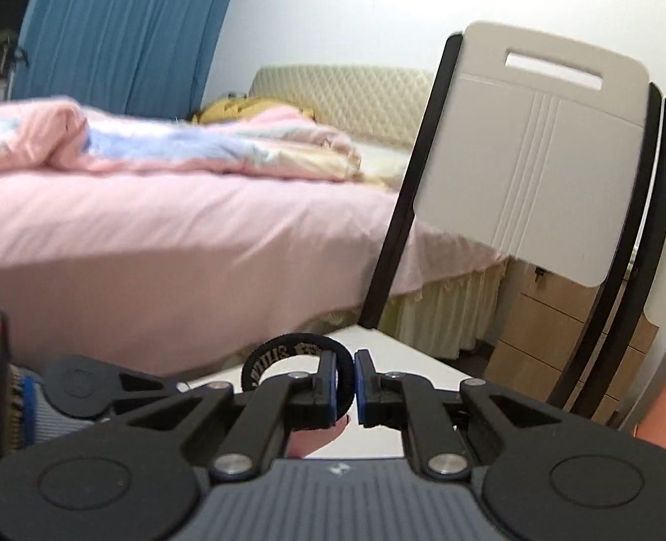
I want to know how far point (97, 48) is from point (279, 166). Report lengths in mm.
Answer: 2606
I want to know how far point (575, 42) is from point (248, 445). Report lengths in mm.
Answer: 591
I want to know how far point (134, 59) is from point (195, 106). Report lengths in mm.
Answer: 707
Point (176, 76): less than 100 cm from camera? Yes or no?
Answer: no
